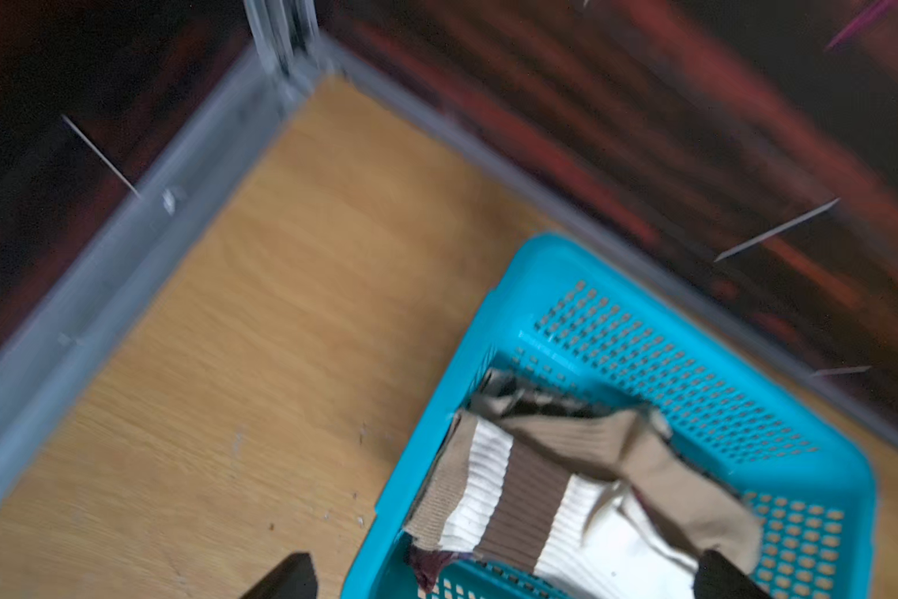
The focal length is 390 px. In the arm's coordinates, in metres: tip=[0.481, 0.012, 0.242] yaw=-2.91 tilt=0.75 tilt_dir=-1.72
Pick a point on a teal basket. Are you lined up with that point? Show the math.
Teal basket: at (568, 325)
Going straight down, the gripper lands at: (412, 495)
Gap right in the image: about 0.133 m
Gap up in the image: about 0.116 m
Image right, in the arm's axes = (cos(yaw), sin(yaw)) = (cos(-2.91), sin(-2.91)) = (-0.973, -0.230)
Image up, in the arm's axes = (-sin(yaw), cos(yaw)) = (0.230, -0.973)
Move = gap right * image right + gap up * image up = 0.133 * (-0.973, -0.230) + 0.116 * (0.230, -0.973) = (-0.103, -0.143) m
Goal = tip + move = (0.481, 0.012) + (-0.103, -0.143) = (0.378, -0.131) m
Distance to move = sqrt((-0.103)^2 + (-0.143)^2) = 0.176 m
Lined up (within 0.02 m)? 0.176 >= 0.02, so no
